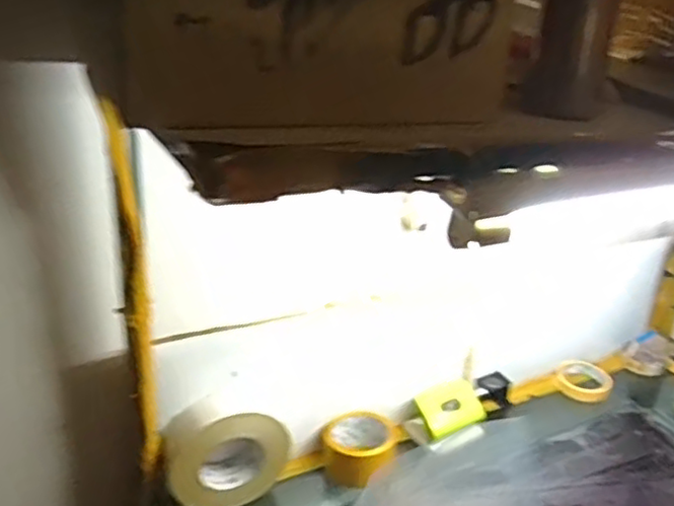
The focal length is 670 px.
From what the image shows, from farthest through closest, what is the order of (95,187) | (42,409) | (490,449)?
(490,449)
(42,409)
(95,187)

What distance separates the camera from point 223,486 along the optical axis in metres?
0.886

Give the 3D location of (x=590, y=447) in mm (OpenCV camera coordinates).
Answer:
(397, 305, 1012)

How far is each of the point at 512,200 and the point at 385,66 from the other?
155 millimetres

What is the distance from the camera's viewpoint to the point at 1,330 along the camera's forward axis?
2.617ft

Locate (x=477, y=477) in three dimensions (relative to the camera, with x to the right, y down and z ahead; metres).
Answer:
(0.204, 0.324, 0.955)

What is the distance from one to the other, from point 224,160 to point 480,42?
21.2 centimetres

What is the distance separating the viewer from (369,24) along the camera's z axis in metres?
0.428

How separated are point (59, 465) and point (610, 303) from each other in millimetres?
1020

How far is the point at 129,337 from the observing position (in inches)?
30.95

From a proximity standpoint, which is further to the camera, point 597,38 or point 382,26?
point 597,38

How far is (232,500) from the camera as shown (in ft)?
2.902

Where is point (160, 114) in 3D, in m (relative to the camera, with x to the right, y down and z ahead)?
(-0.100, -0.081, 0.411)

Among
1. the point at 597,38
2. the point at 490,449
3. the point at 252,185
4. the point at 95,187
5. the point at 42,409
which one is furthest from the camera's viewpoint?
the point at 490,449

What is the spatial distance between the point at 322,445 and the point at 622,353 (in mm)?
640

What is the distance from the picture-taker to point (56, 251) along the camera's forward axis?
777mm

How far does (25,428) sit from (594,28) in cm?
76.0

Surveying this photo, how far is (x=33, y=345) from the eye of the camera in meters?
0.816

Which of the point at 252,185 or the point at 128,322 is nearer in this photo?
the point at 252,185

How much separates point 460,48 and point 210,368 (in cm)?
54.8

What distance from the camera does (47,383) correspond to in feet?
2.740

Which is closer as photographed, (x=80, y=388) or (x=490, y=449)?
(x=80, y=388)

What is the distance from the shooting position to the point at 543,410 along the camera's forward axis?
43.96 inches
